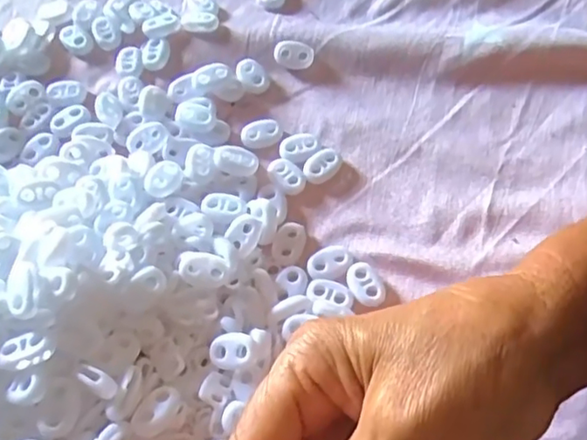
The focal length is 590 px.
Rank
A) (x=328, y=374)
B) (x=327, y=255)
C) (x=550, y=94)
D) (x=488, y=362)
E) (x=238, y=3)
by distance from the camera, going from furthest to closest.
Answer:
(x=238, y=3) → (x=550, y=94) → (x=327, y=255) → (x=328, y=374) → (x=488, y=362)

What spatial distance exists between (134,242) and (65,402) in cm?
7.3

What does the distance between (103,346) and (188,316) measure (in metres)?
0.036

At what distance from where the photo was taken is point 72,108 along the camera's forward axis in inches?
13.19

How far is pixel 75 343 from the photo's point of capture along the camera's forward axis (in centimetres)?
24.7

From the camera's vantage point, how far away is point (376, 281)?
28.0cm

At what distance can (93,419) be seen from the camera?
0.241m

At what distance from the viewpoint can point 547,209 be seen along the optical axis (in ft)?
0.972

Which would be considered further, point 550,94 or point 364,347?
point 550,94

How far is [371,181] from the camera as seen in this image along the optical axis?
312 mm

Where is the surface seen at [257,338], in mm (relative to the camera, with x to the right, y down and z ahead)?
(-16, 51, 257)

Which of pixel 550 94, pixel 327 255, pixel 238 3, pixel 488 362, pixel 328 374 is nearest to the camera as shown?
pixel 488 362

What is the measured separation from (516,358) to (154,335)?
0.498 feet

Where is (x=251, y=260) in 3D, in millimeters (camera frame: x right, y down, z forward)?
(-21, 20, 291)

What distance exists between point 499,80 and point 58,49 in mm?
258

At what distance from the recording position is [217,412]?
244mm

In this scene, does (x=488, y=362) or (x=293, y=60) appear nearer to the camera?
(x=488, y=362)

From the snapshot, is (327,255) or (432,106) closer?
(327,255)

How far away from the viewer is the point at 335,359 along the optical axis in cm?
20.3

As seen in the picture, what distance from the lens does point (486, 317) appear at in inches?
7.60

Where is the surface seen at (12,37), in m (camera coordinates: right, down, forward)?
(-0.163, -0.106, 0.355)

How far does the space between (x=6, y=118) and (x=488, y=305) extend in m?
0.274

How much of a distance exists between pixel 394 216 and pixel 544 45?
0.134m
